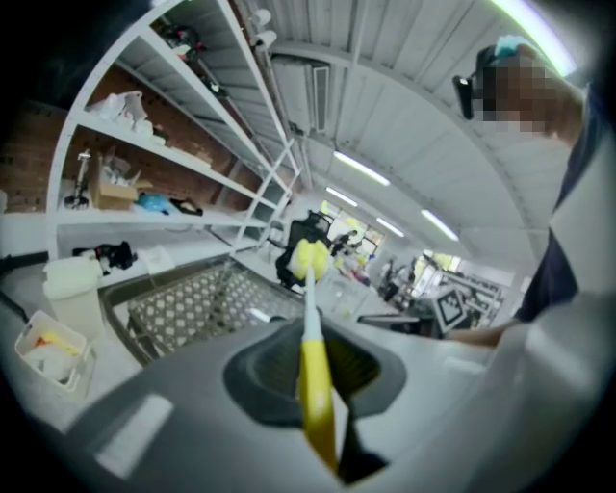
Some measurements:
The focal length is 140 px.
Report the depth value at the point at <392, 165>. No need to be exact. 2.4m
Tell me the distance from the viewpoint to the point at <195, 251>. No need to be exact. 1.4m
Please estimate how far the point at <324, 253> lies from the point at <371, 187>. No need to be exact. 4.3m
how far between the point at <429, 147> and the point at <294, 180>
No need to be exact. 2.4m
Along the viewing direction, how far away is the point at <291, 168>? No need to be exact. 2.7m
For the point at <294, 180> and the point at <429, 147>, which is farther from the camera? the point at <294, 180>
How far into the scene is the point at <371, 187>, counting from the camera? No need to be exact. 3.7m
